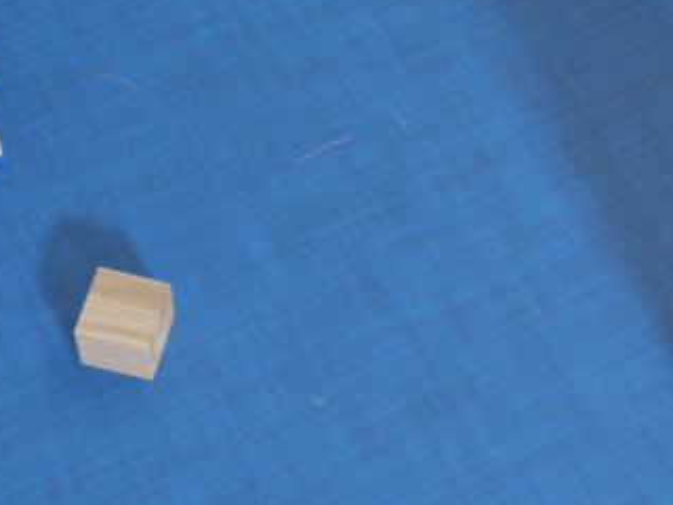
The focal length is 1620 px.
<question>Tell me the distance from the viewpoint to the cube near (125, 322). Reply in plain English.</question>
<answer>Close to 49.6 cm.</answer>
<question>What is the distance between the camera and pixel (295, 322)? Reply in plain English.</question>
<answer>Approximately 52.3 cm.</answer>
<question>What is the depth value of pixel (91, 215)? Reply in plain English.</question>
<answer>Somewhere near 53.9 cm.</answer>
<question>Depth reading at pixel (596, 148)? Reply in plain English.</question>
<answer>That's 55.9 cm.</answer>
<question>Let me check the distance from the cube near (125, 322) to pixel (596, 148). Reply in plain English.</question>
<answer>Around 17.5 cm, point to point.</answer>
